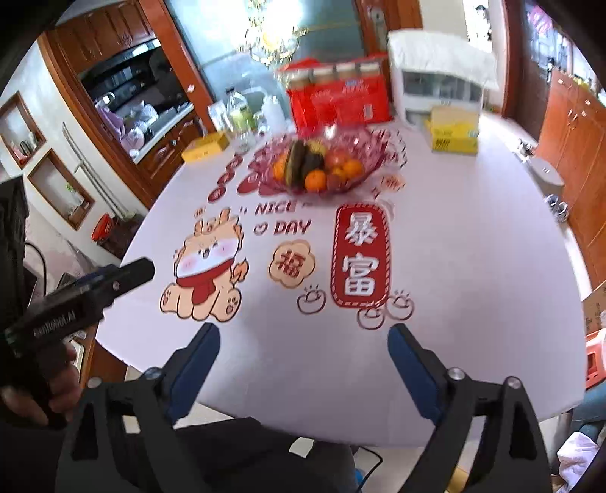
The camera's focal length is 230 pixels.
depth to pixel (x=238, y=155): 66.9cm
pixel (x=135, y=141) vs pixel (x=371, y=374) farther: Pixel (x=135, y=141)
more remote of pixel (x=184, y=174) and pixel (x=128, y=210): Pixel (x=128, y=210)
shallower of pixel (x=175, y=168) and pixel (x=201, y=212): Pixel (x=201, y=212)
